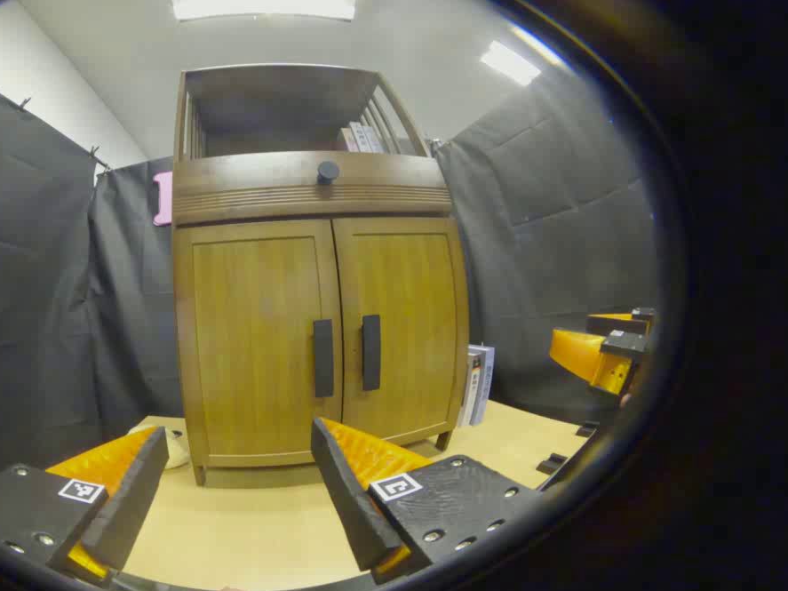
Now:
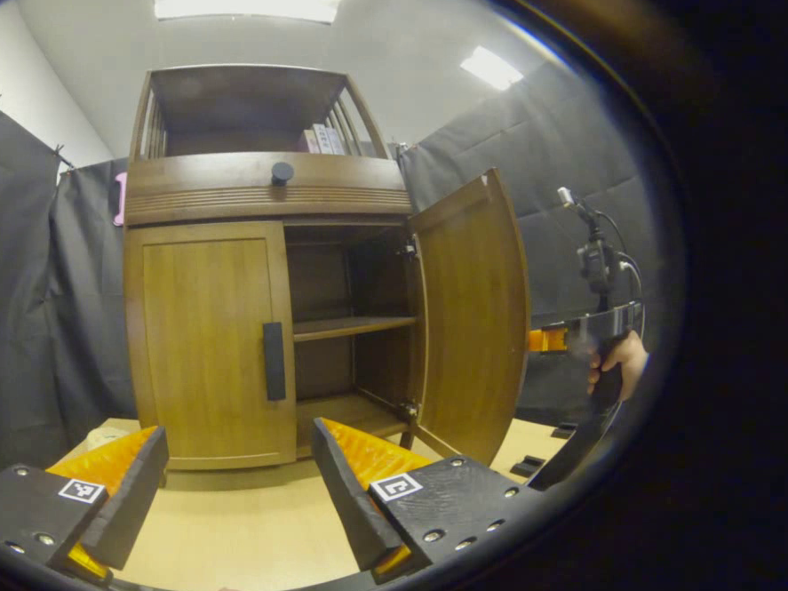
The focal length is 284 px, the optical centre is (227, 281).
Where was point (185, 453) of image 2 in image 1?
[229, 451]
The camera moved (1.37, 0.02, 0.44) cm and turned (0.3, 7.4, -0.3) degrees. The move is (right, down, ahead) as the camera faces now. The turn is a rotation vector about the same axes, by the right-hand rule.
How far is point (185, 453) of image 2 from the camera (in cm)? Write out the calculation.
Same point in image 1: (229, 451)
Lens distortion: too large to triangulate
Depth by eye ≈ 28.2 cm
